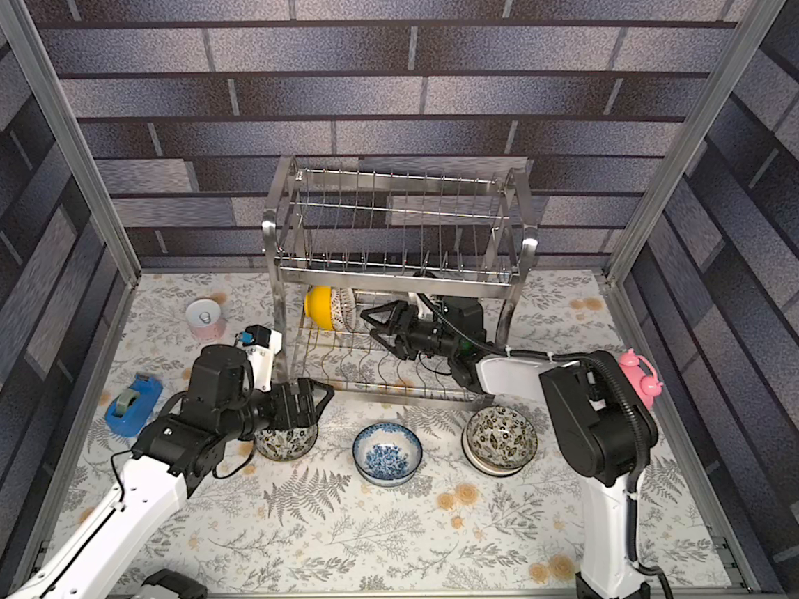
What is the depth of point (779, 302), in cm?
79.1
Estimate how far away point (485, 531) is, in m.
0.850
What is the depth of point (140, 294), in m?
1.193
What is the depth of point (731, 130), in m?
0.902
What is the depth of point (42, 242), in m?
0.925
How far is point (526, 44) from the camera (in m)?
0.878
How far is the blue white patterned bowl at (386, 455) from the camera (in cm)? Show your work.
True span ≈ 12.0 cm
Edge pixels: (352, 455), (421, 455)
Span in pixels = 421 - 352 = 69 px
Focal length ≈ 510 px
Depth = focal length × true span / span in pixels = 510 × 12.0 / 69 = 88.7 cm
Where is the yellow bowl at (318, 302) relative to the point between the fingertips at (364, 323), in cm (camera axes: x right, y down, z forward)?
-9.1, -4.2, 6.7
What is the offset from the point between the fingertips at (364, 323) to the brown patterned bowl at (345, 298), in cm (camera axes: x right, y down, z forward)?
-3.7, -5.3, 15.2
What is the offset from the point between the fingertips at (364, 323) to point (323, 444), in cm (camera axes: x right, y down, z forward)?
-7.8, 22.7, -0.7
